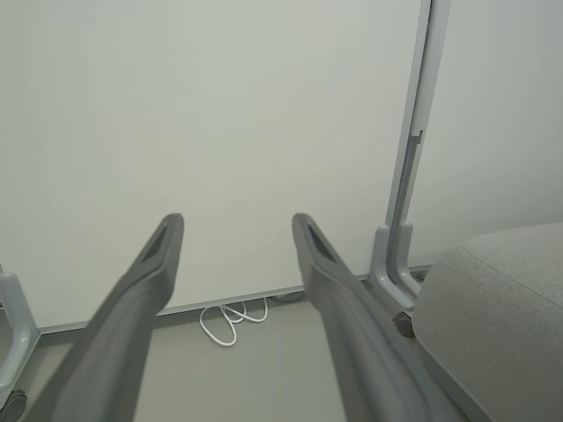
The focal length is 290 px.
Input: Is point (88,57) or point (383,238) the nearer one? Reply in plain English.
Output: Point (88,57) is nearer the lens.
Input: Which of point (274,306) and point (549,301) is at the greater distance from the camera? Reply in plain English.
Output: That would be point (274,306).
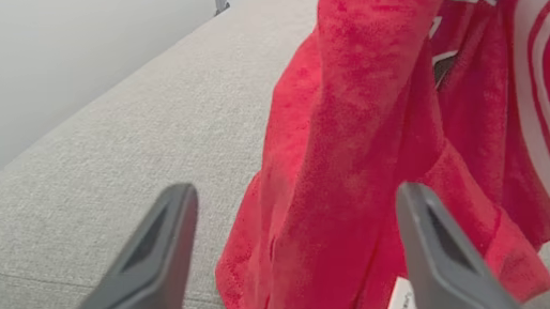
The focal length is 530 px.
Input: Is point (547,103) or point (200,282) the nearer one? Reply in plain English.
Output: Point (547,103) is nearer the lens.
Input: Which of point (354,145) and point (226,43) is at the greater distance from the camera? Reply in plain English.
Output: That would be point (226,43).
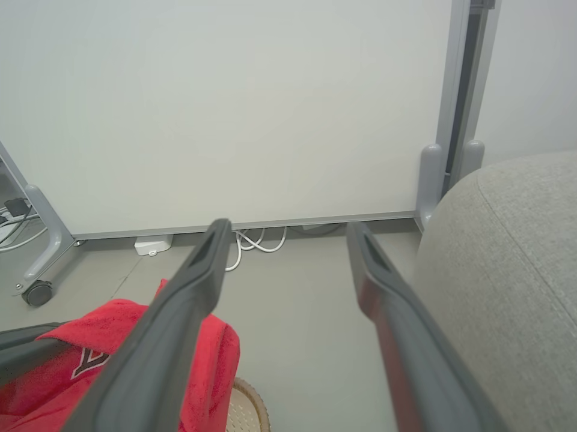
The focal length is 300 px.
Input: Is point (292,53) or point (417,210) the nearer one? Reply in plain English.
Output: Point (292,53) is nearer the lens.
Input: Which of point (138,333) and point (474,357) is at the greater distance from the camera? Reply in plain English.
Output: That would be point (474,357).
